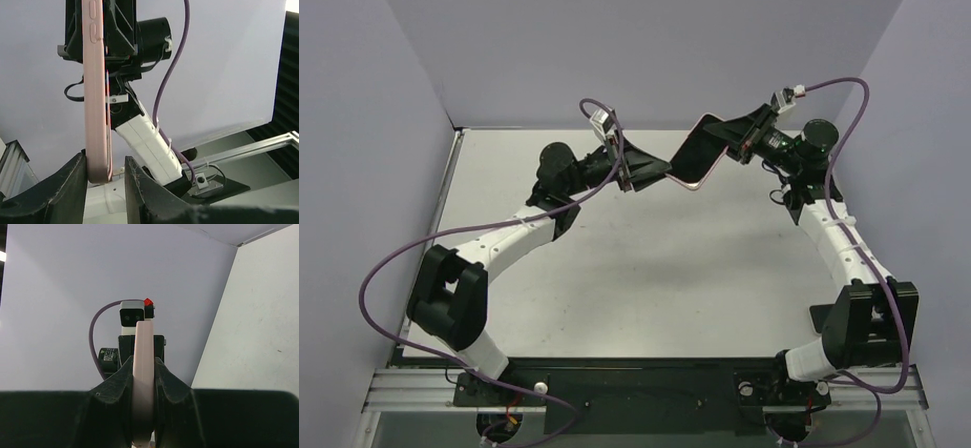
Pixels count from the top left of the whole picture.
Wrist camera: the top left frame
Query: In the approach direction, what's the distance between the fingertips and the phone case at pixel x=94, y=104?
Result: 1.5cm
